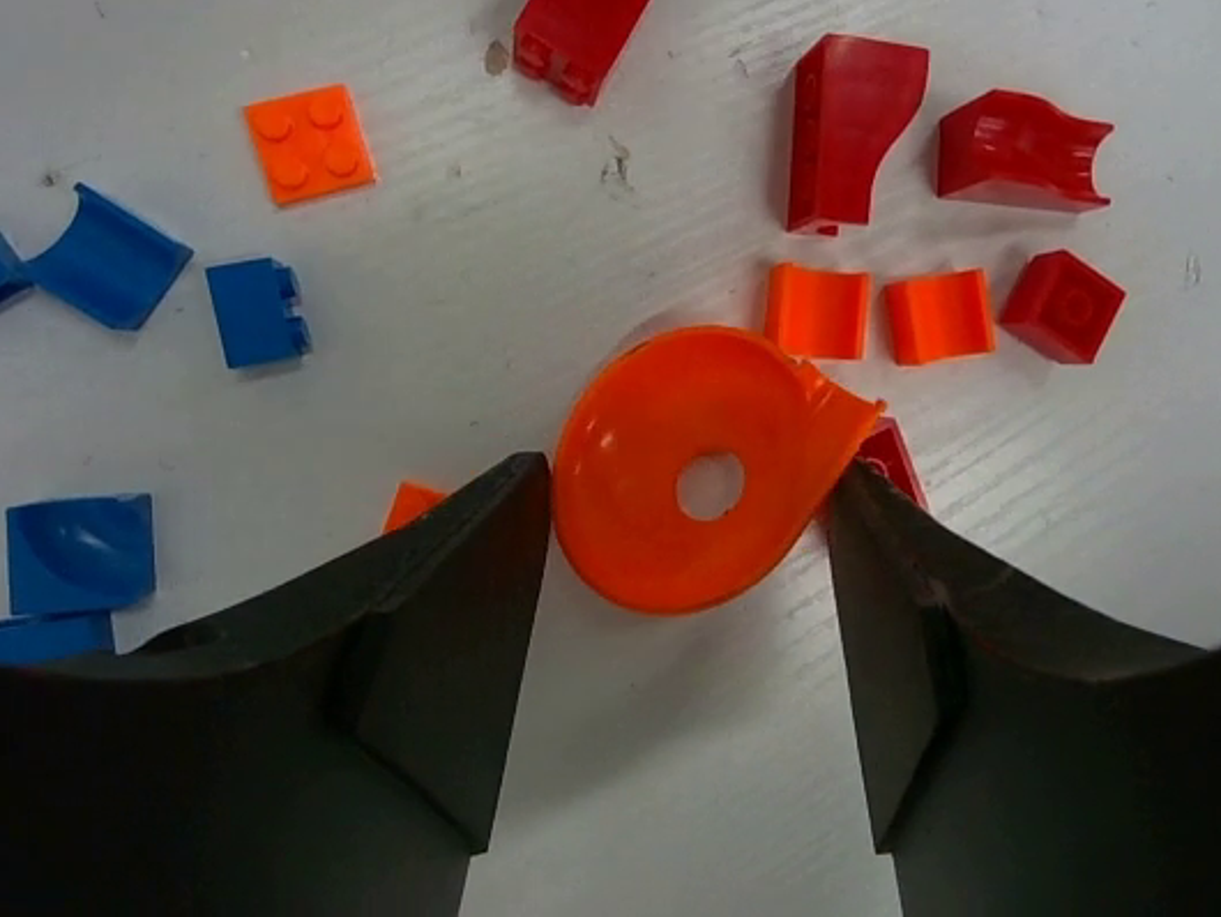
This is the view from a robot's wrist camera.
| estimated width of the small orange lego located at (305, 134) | 0.016m |
